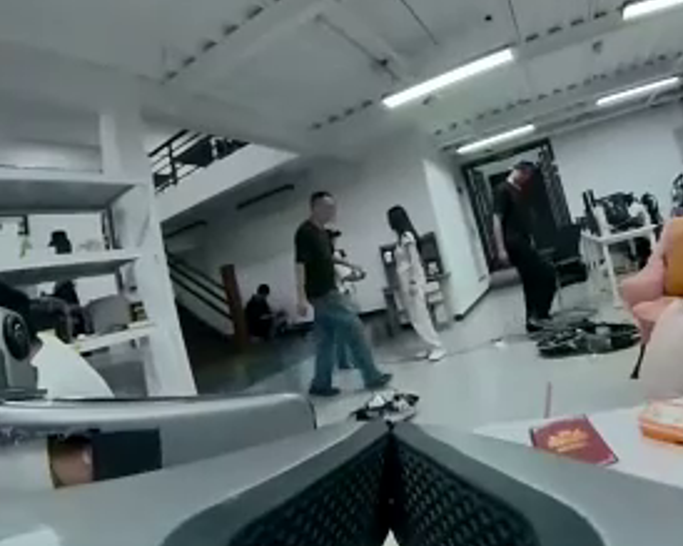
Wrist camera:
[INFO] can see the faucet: False
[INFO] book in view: True
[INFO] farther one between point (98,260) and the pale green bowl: Can't see any pale green bowl
